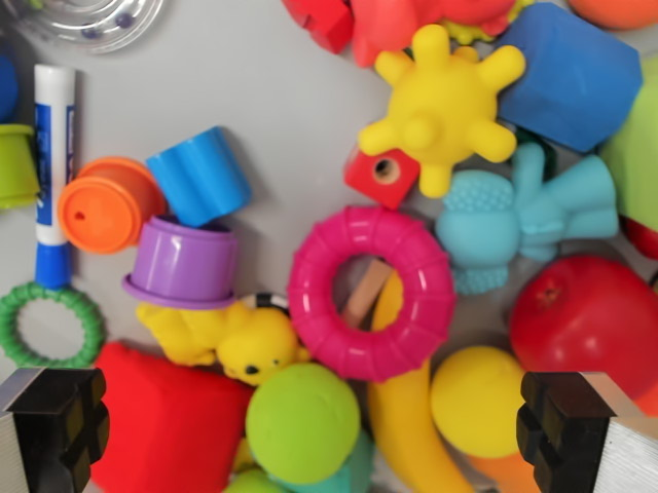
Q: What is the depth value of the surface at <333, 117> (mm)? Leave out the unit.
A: 285
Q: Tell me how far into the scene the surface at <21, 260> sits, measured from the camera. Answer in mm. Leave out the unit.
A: 306
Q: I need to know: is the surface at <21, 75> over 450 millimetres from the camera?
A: No.
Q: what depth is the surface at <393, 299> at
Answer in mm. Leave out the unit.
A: 293
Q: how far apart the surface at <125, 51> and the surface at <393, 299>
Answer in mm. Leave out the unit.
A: 193
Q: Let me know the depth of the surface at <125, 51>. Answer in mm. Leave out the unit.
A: 272
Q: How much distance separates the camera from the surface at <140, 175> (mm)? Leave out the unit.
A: 285
